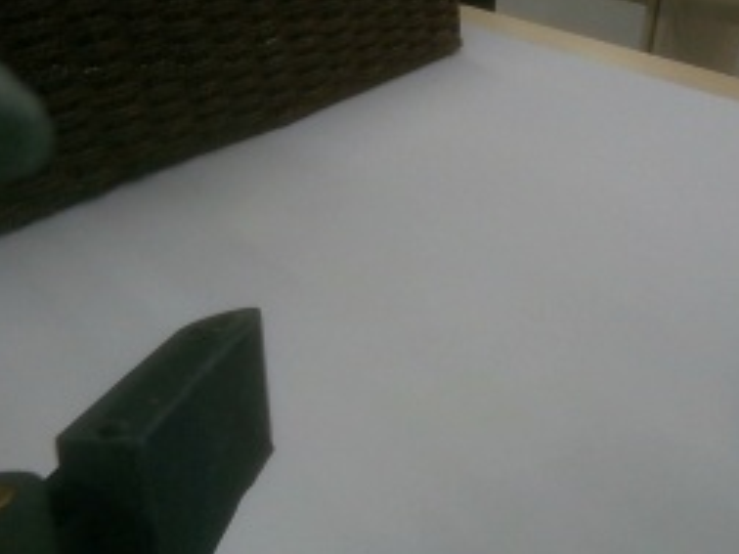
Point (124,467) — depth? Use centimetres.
6.8 centimetres
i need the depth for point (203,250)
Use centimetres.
33.4 centimetres
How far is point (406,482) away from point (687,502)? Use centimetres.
9.3 centimetres
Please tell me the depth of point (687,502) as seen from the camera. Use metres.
0.193 metres
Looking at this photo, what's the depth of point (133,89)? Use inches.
14.8 inches
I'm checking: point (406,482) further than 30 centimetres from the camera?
no
